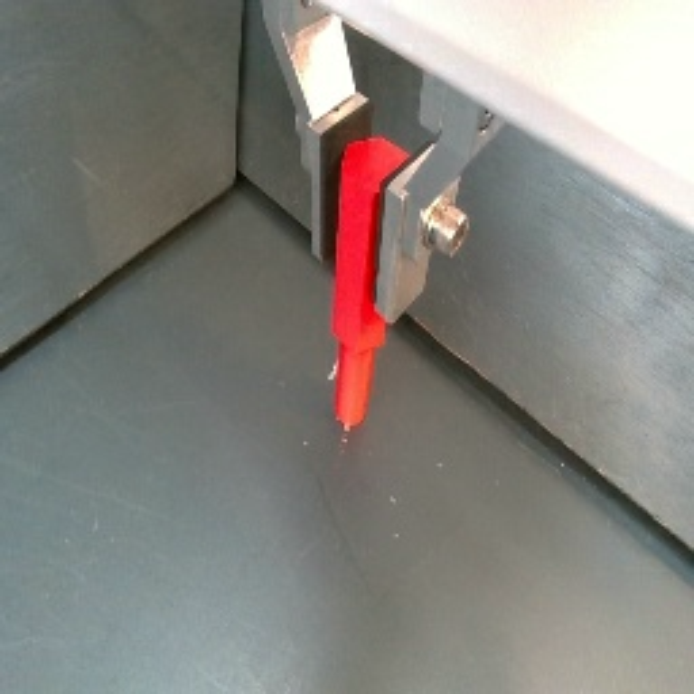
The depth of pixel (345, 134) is 133 millimetres.
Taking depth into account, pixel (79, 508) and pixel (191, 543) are 49 millimetres apart.
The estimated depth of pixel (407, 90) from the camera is 224 millimetres.
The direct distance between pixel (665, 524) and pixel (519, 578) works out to 64 millimetres.
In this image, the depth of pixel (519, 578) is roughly 170 millimetres.
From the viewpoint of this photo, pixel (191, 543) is 169 millimetres away.
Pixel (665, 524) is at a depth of 174 millimetres.
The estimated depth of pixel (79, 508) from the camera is 174 millimetres.
